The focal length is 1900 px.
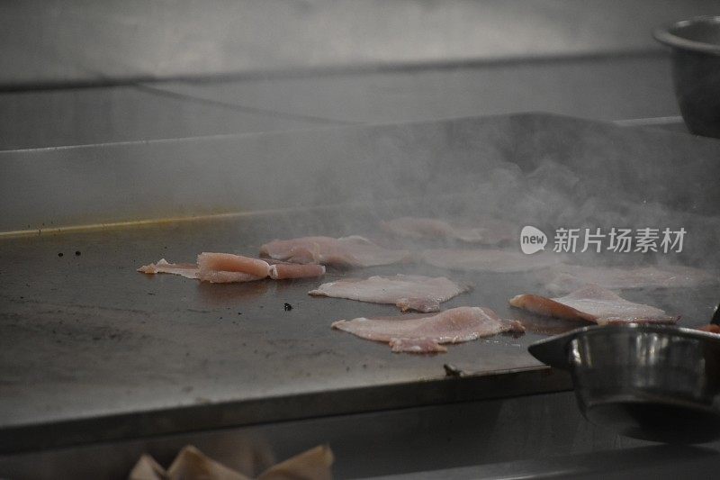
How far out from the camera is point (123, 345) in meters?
4.09

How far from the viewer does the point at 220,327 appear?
4.33 m

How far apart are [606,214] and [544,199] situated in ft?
0.96

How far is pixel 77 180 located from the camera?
5.82 m

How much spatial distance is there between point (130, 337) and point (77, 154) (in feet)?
5.73

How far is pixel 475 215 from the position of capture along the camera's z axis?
6.16 metres

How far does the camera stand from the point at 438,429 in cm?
369

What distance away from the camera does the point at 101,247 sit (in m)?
5.46

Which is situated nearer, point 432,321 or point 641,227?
point 432,321

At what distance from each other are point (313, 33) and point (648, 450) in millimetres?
3977

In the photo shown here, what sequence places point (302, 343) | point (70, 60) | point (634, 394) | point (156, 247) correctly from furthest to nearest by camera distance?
point (70, 60), point (156, 247), point (302, 343), point (634, 394)

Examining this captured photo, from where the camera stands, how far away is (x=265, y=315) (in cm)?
451

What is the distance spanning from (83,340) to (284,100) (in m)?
3.43

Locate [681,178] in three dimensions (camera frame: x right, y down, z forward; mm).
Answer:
(994, -189, 5855)

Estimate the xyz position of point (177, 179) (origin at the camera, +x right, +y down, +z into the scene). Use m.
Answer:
(-0.58, -0.19, 6.03)

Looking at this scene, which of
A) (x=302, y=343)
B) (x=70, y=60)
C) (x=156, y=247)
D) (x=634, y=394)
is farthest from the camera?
(x=70, y=60)

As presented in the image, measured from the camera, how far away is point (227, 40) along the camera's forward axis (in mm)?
7145

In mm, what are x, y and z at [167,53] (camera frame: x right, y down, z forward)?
(-705, -683, 6953)

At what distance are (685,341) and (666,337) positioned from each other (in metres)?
0.03

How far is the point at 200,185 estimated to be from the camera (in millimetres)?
6062

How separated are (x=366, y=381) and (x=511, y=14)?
448cm

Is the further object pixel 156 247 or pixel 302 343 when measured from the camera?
pixel 156 247

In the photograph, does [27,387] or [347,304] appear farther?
[347,304]
